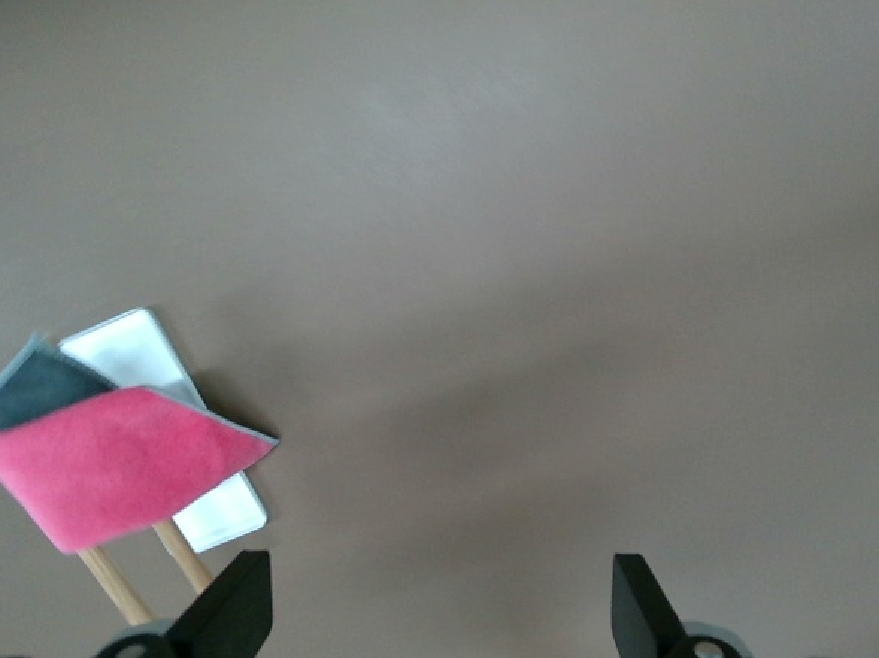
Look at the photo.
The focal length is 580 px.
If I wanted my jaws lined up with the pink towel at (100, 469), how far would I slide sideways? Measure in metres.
left by 0.278
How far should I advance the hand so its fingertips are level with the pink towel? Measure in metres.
0.264
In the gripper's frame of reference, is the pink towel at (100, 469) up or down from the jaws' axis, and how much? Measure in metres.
down by 0.055
